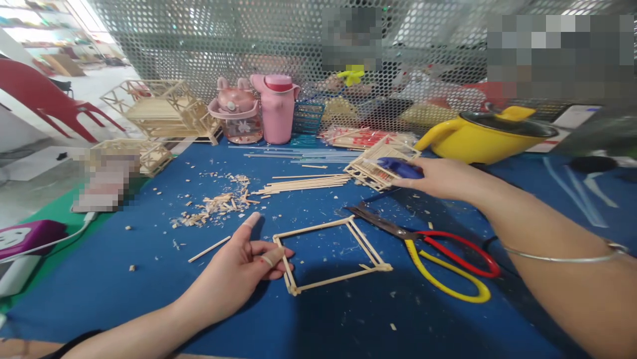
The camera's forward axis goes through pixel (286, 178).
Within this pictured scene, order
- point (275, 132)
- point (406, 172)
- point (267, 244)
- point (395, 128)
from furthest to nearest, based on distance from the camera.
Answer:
point (395, 128), point (275, 132), point (406, 172), point (267, 244)

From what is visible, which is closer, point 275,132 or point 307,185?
point 307,185

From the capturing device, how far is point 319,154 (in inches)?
16.95

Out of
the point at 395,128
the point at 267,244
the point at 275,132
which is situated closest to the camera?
the point at 267,244

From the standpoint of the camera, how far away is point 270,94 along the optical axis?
33.4 centimetres

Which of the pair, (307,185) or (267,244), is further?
(307,185)

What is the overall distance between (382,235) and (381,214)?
2.03 inches

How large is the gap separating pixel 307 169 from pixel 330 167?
61 mm

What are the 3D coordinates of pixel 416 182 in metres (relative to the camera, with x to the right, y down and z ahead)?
(0.208, 0.009, 0.249)

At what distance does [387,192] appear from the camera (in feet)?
1.096

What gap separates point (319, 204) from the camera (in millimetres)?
302

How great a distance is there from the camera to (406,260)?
233mm

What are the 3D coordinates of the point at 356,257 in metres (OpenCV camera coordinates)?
(0.105, 0.156, 0.233)

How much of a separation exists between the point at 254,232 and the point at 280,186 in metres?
0.123

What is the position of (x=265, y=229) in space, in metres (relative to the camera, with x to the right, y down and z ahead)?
(-0.035, 0.114, 0.260)

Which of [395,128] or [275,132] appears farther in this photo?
[395,128]

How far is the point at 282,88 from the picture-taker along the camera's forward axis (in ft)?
1.091

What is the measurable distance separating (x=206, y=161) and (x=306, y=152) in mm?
263

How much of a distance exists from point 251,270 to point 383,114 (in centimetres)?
66.0

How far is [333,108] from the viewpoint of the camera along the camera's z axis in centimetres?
51.4

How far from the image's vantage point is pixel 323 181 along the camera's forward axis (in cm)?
34.2

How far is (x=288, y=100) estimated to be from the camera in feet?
1.162

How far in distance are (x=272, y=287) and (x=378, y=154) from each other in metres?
0.393
